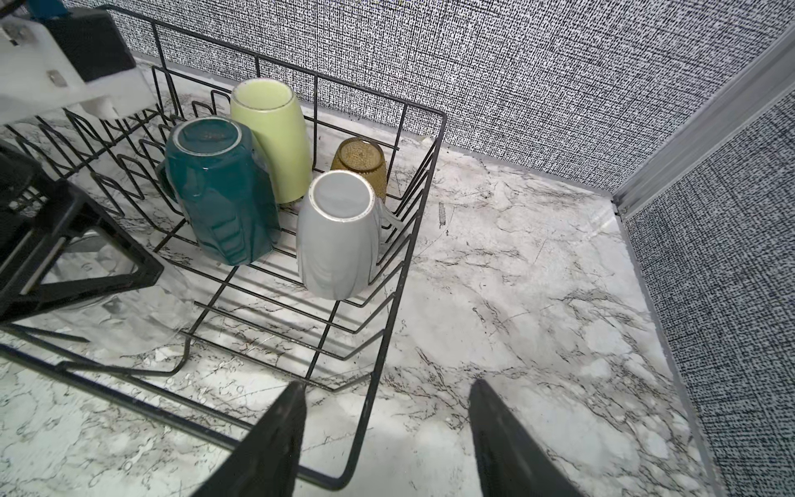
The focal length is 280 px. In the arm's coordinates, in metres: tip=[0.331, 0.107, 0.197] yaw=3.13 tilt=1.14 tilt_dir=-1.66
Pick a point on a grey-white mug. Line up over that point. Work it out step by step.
Grey-white mug: pixel (343, 213)
Where the gripper would land: (363, 424)
Offset right in the picture ≈ -0.020 m
Offset up in the picture ≈ 0.127 m
Picture right, in the arm's axes = (cos(yaw), sin(yaw)) = (cos(3.13), sin(3.13)) = (-1.000, 0.012)
Picture up, in the arm's axes = (-sin(yaw), cos(yaw)) = (-0.012, -1.000)
Move = offset right * picture right + offset up * picture up = -0.020 * (-1.000, 0.012) + 0.127 * (-0.012, -1.000) = (0.018, -0.127) m
Goal = tip + move = (0.331, 0.107) + (0.018, -0.127) = (0.349, -0.020) m
Length of the move = sqrt(0.018^2 + (-0.127)^2) = 0.128 m
Already lined up (within 0.02 m)? 0.128 >= 0.02, so no
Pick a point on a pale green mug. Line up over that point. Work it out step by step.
Pale green mug: pixel (266, 107)
Where the gripper would land: (363, 424)
Offset right in the picture ≈ -0.103 m
Offset up in the picture ≈ 0.237 m
Picture right, in the arm's axes = (cos(yaw), sin(yaw)) = (cos(3.13), sin(3.13)) = (-1.000, 0.012)
Picture up, in the arm's axes = (-sin(yaw), cos(yaw)) = (-0.012, -1.000)
Move = offset right * picture right + offset up * picture up = -0.103 * (-1.000, 0.012) + 0.237 * (-0.012, -1.000) = (0.100, -0.238) m
Goal = tip + move = (0.331, 0.107) + (0.100, -0.238) = (0.431, -0.131) m
Length of the move = sqrt(0.100^2 + (-0.238)^2) = 0.258 m
Already lined up (within 0.02 m)? 0.258 >= 0.02, so no
